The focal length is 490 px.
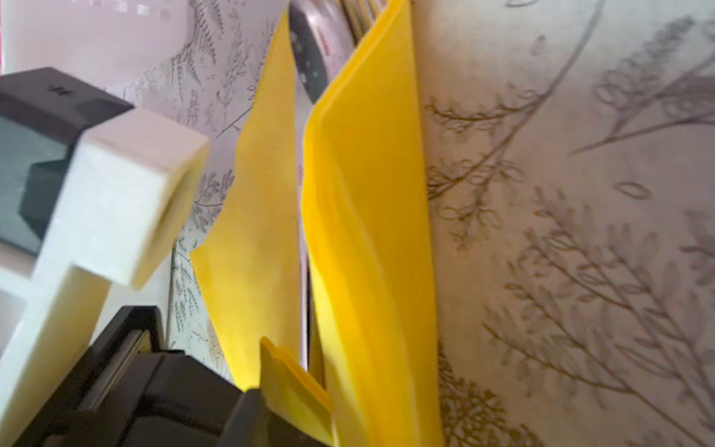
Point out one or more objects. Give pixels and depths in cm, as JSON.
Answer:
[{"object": "utensils", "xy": [316, 40], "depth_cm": 14.9}]

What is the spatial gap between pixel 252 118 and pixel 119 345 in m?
0.106

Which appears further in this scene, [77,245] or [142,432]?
[142,432]

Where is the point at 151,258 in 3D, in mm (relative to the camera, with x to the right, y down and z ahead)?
(-47, 7, 110)

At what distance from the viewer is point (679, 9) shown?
84 millimetres

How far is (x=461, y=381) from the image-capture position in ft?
0.438

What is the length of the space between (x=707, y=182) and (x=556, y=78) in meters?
0.032

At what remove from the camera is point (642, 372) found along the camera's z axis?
98 millimetres

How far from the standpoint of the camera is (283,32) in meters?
0.193

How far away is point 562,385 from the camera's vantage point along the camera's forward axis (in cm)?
11.1

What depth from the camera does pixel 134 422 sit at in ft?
0.429

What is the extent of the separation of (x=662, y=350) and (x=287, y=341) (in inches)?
5.64

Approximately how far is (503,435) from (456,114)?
0.071 meters

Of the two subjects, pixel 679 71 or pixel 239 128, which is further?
pixel 239 128

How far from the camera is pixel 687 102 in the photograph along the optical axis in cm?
8.6

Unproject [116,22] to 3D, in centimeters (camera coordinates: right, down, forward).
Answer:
(-14.0, -10.8, 25.6)

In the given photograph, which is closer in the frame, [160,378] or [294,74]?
[160,378]

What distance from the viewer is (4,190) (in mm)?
94
